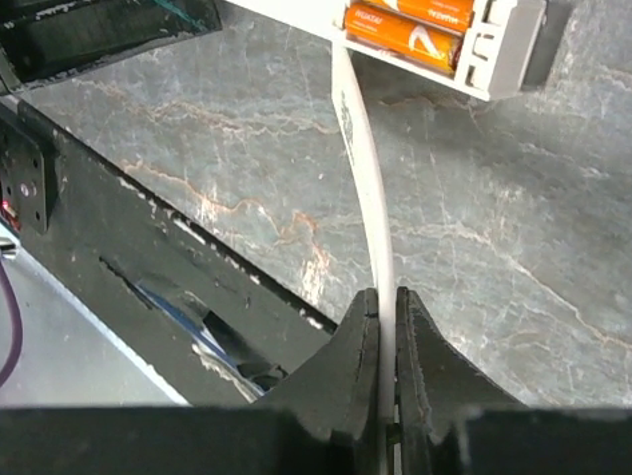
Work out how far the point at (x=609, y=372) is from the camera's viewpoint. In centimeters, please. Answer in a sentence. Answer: Measured from the camera, the point at (x=609, y=372) is 18.1 centimeters away.
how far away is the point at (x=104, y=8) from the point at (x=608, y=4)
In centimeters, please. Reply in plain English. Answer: Straight-line distance, the point at (x=608, y=4) to the point at (x=104, y=8): 18.4 centimeters.
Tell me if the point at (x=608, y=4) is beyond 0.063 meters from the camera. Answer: yes
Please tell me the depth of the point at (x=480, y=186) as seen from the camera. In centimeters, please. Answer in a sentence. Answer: In this image, the depth of the point at (x=480, y=186) is roughly 19.6 centimeters.
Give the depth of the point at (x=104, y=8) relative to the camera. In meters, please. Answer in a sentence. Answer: Relative to the camera, the point at (x=104, y=8) sits at a depth of 0.235 meters.
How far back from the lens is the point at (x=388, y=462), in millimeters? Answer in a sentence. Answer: The point at (x=388, y=462) sits 118 millimeters from the camera.
